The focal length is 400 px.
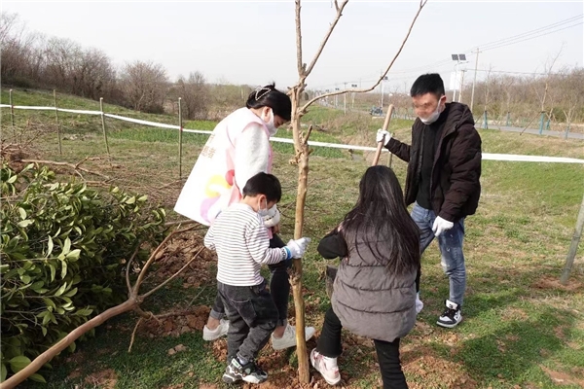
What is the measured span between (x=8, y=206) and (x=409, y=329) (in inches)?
85.6

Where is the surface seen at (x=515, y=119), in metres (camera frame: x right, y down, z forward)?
(14.25, -4.81, 25.47)

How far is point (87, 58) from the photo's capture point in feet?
104

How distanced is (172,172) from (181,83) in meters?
27.3

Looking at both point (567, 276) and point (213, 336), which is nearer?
point (213, 336)

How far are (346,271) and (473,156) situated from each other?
1.17m

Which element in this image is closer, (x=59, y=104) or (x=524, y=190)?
(x=524, y=190)

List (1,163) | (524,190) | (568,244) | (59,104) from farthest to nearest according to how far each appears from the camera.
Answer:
(59,104) > (524,190) > (568,244) > (1,163)

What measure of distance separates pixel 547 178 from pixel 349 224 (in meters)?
9.69

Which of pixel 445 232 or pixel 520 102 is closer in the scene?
pixel 445 232

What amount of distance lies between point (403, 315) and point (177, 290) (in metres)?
1.92

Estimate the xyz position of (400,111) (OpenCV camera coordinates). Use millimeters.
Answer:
(11486, -8808, 42250)

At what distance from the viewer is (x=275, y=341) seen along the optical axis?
2387 mm

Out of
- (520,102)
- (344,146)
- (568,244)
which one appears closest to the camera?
(568,244)

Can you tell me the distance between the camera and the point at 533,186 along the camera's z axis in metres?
9.39

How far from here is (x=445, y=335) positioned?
107 inches

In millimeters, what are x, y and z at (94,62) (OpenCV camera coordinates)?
(-15614, -10448, 31625)

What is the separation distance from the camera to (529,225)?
224 inches

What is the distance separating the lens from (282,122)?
207 cm

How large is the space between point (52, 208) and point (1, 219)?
9.6 inches

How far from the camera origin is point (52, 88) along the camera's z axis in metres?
28.3

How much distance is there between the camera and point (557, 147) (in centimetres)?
1236

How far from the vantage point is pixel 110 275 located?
2.53 metres
